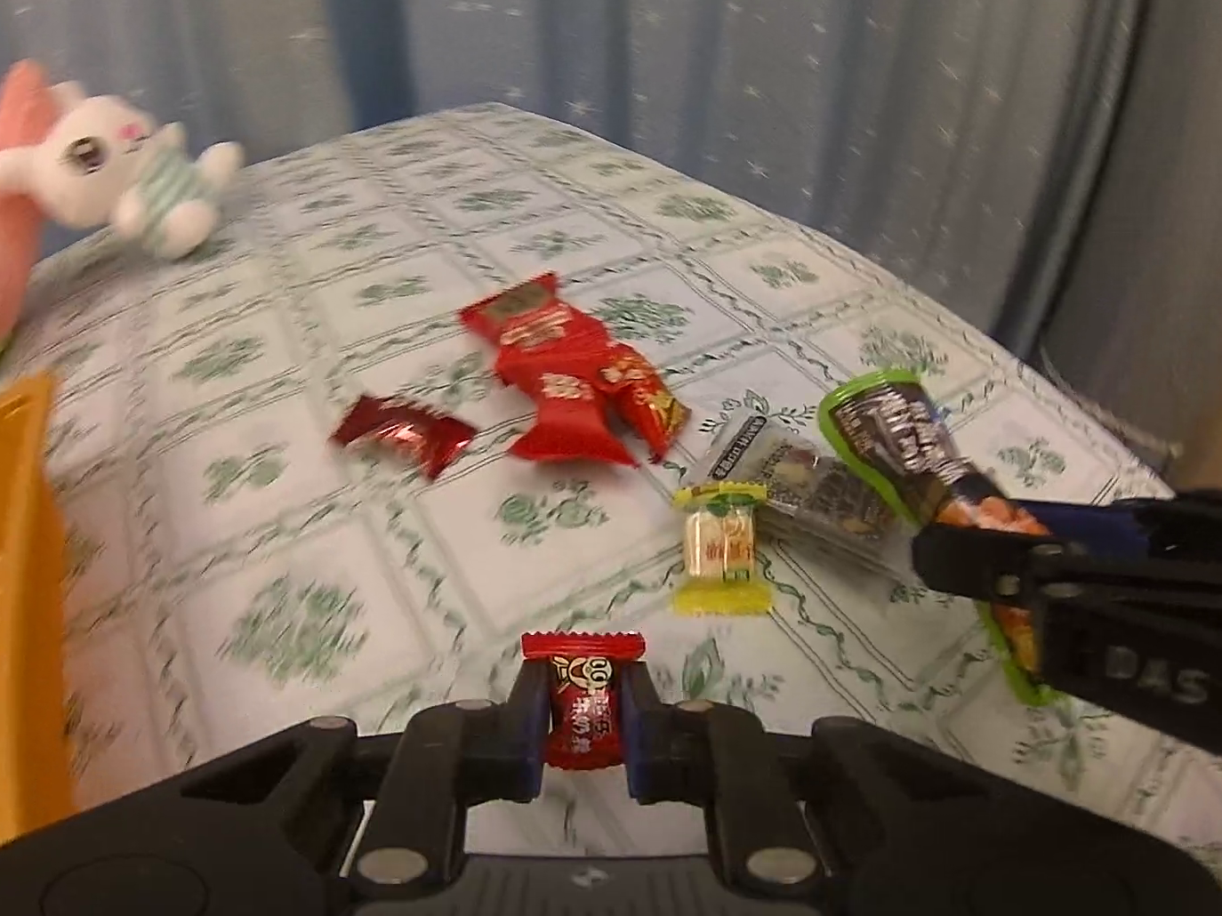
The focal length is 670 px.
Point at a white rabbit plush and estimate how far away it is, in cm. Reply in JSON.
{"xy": [104, 166], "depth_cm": 30.1}
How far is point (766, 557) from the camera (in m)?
0.222
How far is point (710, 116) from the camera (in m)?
0.721
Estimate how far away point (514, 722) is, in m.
0.102
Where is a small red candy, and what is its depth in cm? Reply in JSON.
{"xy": [583, 740], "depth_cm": 13.0}
